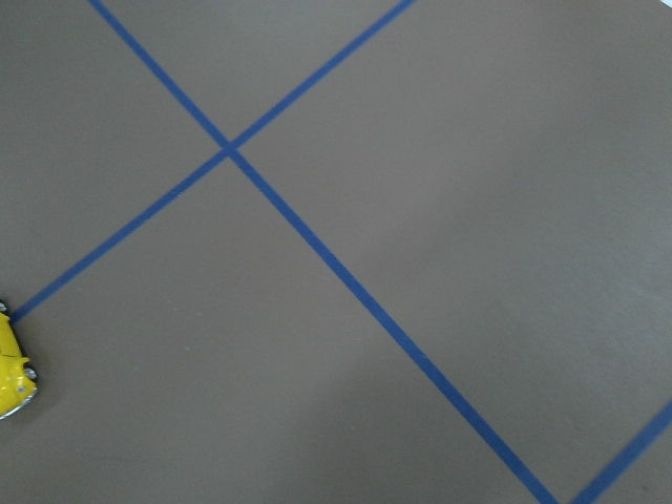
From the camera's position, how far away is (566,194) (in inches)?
15.77

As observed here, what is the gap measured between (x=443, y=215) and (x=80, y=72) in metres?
0.41

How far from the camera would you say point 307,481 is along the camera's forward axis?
0.35 metres

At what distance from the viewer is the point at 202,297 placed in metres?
0.41

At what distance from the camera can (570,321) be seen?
36.9 cm

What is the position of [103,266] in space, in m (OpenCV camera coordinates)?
(-0.207, 0.014, 0.431)

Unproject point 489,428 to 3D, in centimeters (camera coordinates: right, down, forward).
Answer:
(11.2, 13.0, 35.2)

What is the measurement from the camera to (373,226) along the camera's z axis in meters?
0.41

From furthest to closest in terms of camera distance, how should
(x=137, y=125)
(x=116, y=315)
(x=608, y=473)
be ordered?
(x=137, y=125) → (x=116, y=315) → (x=608, y=473)

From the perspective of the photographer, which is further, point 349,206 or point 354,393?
point 349,206

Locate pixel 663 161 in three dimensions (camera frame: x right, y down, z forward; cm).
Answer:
(27.1, -7.4, 40.0)

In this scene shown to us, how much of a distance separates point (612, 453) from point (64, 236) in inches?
19.00

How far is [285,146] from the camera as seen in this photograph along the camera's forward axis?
0.45m

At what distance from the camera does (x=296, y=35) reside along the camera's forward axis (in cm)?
49.1

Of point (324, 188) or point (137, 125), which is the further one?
point (137, 125)

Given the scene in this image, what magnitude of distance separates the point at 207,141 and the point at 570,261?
0.34m

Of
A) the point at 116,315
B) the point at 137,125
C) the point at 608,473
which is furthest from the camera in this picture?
the point at 137,125

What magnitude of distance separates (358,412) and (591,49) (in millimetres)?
382

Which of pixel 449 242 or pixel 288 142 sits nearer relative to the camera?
pixel 449 242

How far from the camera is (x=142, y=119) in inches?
18.95

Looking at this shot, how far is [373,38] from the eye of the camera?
0.47 m

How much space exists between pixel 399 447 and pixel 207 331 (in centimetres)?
17.8

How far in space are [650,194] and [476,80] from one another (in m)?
0.18
